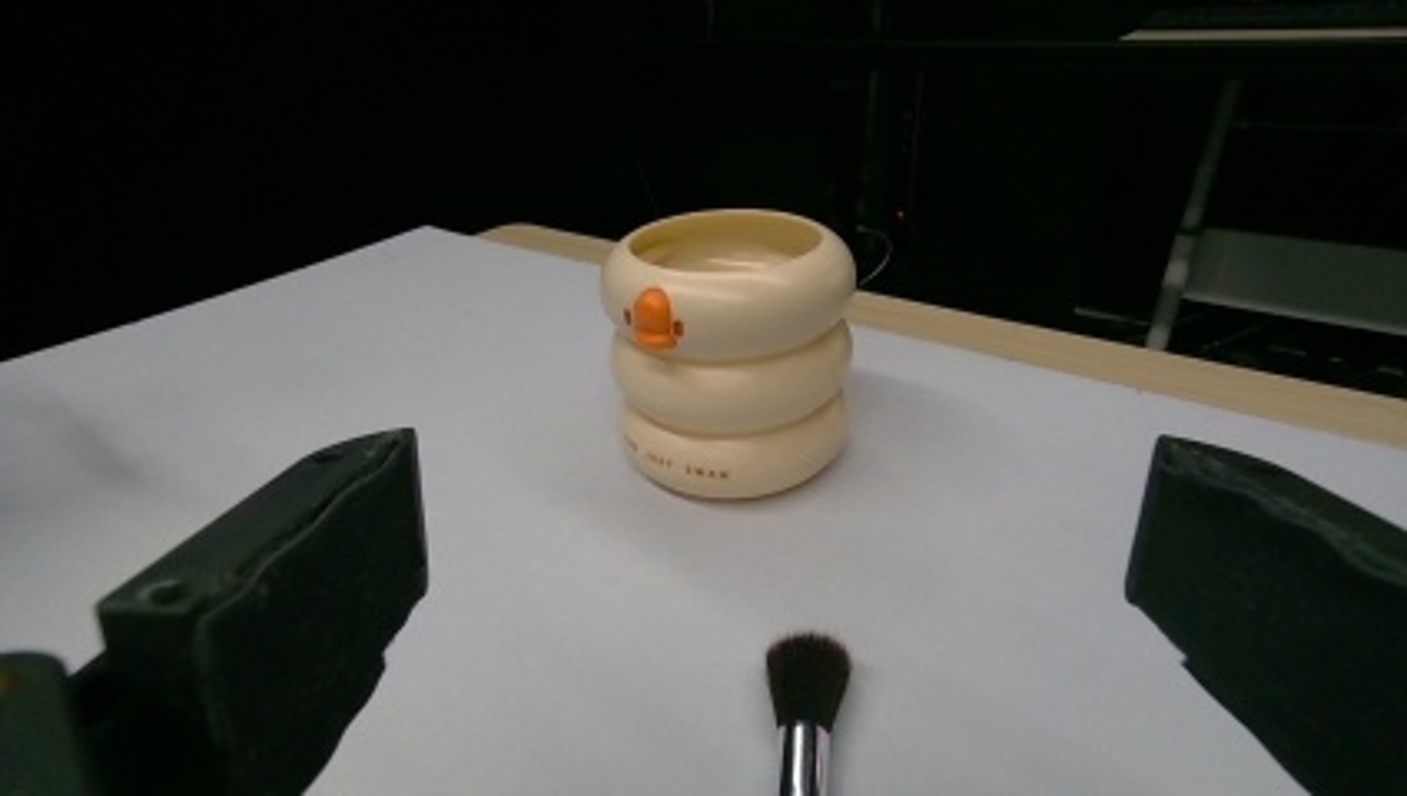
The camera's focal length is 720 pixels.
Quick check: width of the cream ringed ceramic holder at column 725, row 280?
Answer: Approx. 9.6 cm.
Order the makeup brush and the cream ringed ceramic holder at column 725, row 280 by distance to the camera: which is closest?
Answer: The makeup brush.
